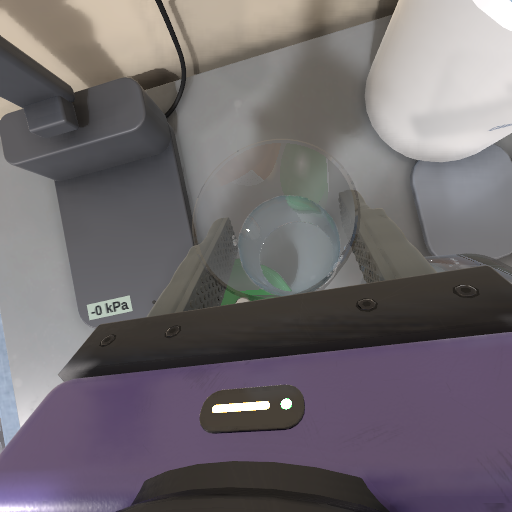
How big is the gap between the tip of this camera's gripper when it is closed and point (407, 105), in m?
0.190

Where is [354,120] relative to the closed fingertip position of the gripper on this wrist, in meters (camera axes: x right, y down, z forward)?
(0.103, -0.146, 0.166)

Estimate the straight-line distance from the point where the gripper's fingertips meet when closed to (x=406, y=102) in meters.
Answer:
0.189

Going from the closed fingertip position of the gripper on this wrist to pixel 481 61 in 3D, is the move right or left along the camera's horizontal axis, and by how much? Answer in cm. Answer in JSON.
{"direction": "right", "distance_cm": 13.0}

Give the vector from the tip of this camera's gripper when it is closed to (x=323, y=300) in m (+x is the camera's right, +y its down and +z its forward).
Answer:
(-0.002, 0.033, -0.112)

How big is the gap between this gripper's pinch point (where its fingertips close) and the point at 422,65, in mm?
175

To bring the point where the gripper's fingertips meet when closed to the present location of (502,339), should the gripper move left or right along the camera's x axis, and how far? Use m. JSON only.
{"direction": "right", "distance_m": 0.024}

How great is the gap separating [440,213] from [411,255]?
0.932 ft

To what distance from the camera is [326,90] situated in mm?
354

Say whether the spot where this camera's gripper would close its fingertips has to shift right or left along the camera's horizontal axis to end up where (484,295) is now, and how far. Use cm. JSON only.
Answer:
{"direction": "right", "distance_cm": 2.9}

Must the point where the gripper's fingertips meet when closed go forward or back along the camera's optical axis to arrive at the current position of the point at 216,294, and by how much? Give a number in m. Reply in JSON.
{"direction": "back", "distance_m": 0.044}

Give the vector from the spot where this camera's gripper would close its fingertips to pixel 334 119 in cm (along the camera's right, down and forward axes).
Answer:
(7.9, -14.8, 16.9)

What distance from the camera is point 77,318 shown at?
1.265ft

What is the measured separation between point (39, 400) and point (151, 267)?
0.826ft

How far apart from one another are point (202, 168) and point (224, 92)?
104 mm

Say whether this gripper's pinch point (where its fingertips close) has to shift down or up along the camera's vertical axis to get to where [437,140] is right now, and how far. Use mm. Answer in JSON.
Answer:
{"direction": "up", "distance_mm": 93}

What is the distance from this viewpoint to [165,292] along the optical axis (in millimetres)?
118

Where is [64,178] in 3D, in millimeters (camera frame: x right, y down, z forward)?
(-247, -100, 363)

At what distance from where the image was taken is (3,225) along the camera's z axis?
40.3cm

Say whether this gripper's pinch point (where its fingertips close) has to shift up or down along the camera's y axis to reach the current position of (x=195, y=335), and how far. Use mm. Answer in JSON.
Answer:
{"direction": "down", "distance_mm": 43}
